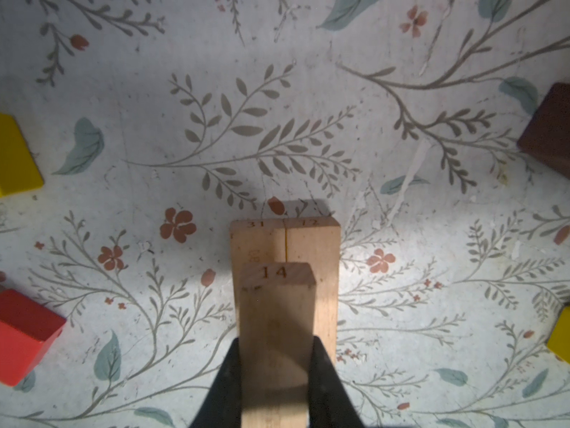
From the camera, how far is point [245, 199]? I need it in inches. Approx. 4.5 inches.
Which is the more faraway one, point [454, 404] or point [429, 168]? Point [454, 404].
Which object lies further away from the lens, point [425, 330] or point [204, 289]? Point [425, 330].
Looking at this photo, what's the depth of point [387, 88]? I need it in inches. Approx. 4.3 inches.
How far away from the viewer does point [45, 216] sit? I need it in inches. Approx. 4.1 inches.
Find the real distance, not the image one, between point [45, 216] and point [429, 168]. I need it in inches. Approx. 7.1 inches.
